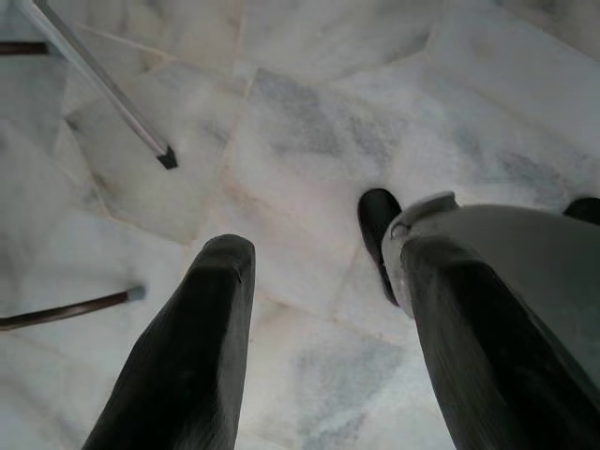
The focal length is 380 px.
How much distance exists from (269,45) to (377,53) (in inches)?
6.92

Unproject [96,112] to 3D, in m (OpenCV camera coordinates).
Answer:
(-0.367, -0.194, 0.673)

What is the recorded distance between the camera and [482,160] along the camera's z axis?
0.59 m

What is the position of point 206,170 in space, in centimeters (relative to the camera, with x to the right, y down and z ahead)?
(-16.3, -8.9, 65.0)

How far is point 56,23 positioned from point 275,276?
1.487 feet

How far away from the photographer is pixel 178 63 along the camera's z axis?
0.64 metres

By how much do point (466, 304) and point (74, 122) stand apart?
781 millimetres

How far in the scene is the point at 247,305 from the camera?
10.0cm

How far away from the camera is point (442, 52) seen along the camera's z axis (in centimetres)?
58.4

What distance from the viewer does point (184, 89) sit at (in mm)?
646

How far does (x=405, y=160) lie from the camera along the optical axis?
0.60m

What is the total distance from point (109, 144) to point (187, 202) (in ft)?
0.58

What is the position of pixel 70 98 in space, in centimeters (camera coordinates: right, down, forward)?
(-41.6, -22.2, 67.9)

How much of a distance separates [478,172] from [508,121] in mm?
89

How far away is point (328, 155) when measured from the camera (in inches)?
24.37

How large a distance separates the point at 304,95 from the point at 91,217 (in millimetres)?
443

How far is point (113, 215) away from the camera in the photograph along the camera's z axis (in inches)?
26.85

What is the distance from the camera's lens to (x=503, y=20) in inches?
22.39
